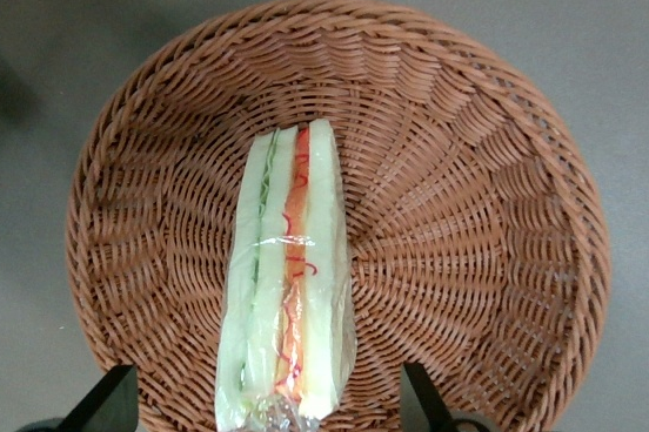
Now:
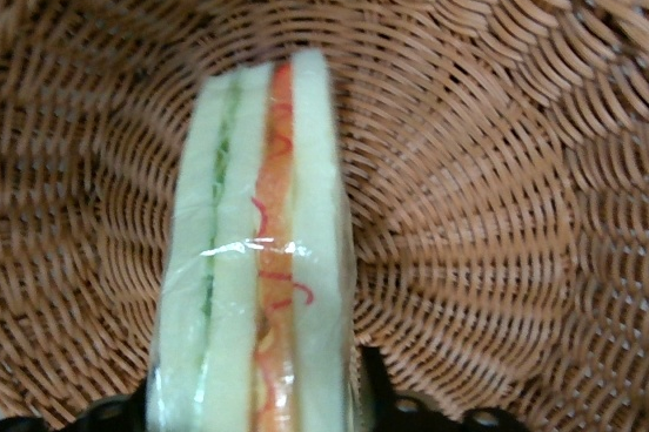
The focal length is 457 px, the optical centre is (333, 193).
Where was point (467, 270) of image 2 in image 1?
[431, 260]
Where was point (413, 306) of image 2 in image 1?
[396, 288]
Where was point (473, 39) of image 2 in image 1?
[423, 104]
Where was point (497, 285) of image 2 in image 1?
[453, 269]
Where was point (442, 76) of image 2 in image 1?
[404, 130]
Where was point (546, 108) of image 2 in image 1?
[475, 147]
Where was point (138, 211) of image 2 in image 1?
[197, 234]
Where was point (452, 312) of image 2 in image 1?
[423, 290]
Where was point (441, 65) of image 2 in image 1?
[403, 123]
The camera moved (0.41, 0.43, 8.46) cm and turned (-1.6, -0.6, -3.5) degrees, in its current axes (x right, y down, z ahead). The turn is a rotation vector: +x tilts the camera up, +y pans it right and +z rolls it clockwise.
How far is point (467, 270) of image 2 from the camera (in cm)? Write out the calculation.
In image 1: (431, 260)
Lens distortion: small
Without the rotation = (431, 260) rotated by (1.6, 0.6, 3.5) degrees = (432, 253)
Parallax in x = 432 − 467 = -35 px
Pixels from centre = 432 − 333 = 99 px
Depth = (focal length × move right − pixels from centre × move ahead) / parallax = (457 × 0.41 − 99 × 8.46) / (-35) = (187.37 − 837.54) / (-35) = -650.17 / (-35) = 18.6 cm
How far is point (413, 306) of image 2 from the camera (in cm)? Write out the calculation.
In image 1: (396, 288)
Lens distortion: small
Without the rotation = (396, 288) rotated by (1.6, 0.6, 3.5) degrees = (395, 279)
Parallax in y = 279 − 306 = -27 px
Pixels from centre = 279 − 193 = 86 px
Depth = (focal length × move down − pixels from centre × move ahead) / parallax = (457 × 0.43 − 86 × 8.46) / (-27) = (196.51 − 727.56) / (-27) = -531.05 / (-27) = 19.7 cm
